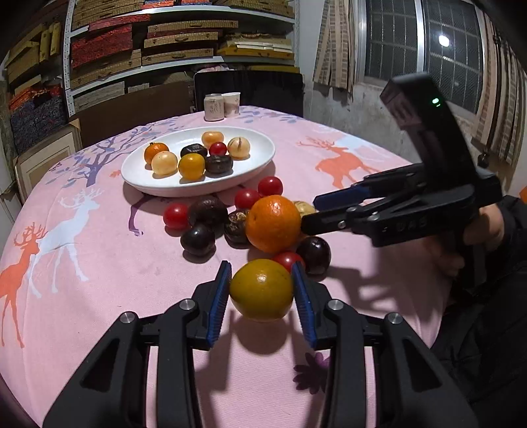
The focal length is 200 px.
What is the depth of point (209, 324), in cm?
6.9
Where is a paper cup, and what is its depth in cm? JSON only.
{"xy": [232, 104], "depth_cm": 61.0}
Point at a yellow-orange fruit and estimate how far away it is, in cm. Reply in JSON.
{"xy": [262, 290], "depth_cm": 9.7}
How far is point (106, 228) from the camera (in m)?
0.202
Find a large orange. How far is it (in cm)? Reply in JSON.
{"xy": [273, 223], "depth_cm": 14.5}
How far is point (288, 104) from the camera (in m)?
1.614
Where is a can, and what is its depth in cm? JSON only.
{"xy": [214, 107], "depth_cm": 57.1}
